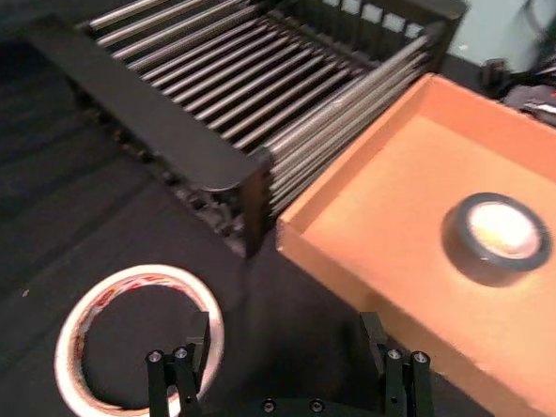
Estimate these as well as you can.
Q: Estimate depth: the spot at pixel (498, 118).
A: About 29.9 centimetres from the camera.
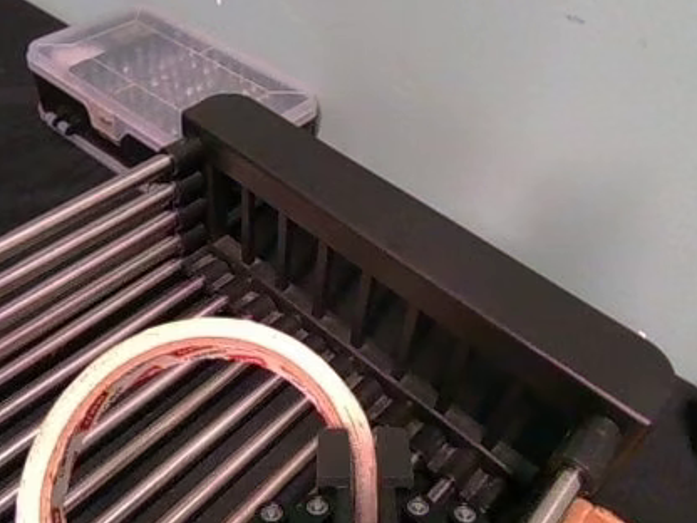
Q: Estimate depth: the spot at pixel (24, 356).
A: About 27.4 centimetres from the camera.
